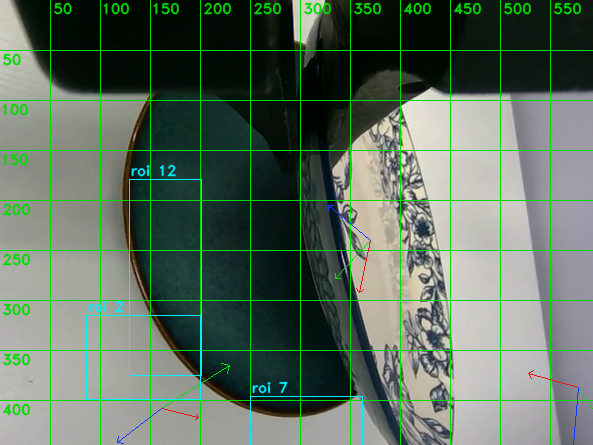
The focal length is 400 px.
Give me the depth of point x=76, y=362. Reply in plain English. I'd estimate 6.0 in.
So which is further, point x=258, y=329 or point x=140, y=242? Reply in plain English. The farther one is point x=258, y=329.
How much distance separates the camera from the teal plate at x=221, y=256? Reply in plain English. About 7.5 in.
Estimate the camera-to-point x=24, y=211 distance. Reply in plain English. Its depth is about 5.8 in.
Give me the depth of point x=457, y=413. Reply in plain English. Close to 13.0 in.
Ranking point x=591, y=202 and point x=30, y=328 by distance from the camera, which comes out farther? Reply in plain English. point x=591, y=202
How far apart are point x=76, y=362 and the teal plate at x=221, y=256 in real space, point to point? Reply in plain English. About 2.9 in, straight-line.
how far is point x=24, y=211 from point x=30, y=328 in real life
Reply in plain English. About 1.7 in.
